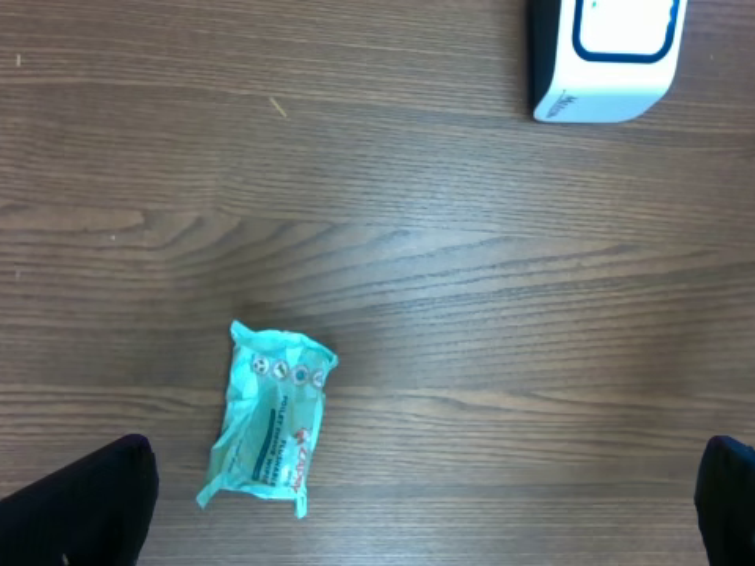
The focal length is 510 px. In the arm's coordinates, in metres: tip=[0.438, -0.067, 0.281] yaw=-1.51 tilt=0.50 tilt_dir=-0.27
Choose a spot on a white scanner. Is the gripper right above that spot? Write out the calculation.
White scanner: pixel (603, 41)
Where the gripper would land: (350, 337)
Error right in the image ~ 0.160 m
Error up in the image ~ 0.201 m
Image right, in the arm's axes = (cos(yaw), sin(yaw)) = (cos(-1.51), sin(-1.51)) = (0.061, -0.998)
Image up, in the arm's axes = (-sin(yaw), cos(yaw)) = (0.998, 0.061)
Move = error right * image right + error up * image up = 0.160 * (0.061, -0.998) + 0.201 * (0.998, 0.061) = (0.210, -0.147) m
Goal = tip + move = (0.438, -0.067) + (0.210, -0.147) = (0.648, -0.214) m
Distance to move = sqrt(0.210**2 + (-0.147)**2) = 0.256 m
Lined up (within 0.02 m)? 0.256 >= 0.02, so no
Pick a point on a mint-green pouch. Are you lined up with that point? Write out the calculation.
Mint-green pouch: pixel (282, 362)
Where the gripper would land: (350, 337)
Error right in the image ~ -0.047 m
Error up in the image ~ -0.015 m
Image right, in the arm's axes = (cos(yaw), sin(yaw)) = (cos(-1.51), sin(-1.51)) = (0.061, -0.998)
Image up, in the arm's axes = (-sin(yaw), cos(yaw)) = (0.998, 0.061)
Move = error right * image right + error up * image up = -0.047 * (0.061, -0.998) + (-0.015) * (0.998, 0.061) = (-0.018, 0.046) m
Goal = tip + move = (0.438, -0.067) + (-0.018, 0.046) = (0.420, -0.021) m
Distance to move = sqrt((-0.018)**2 + 0.046**2) = 0.049 m
Lined up (within 0.02 m)? 0.049 >= 0.02, so no
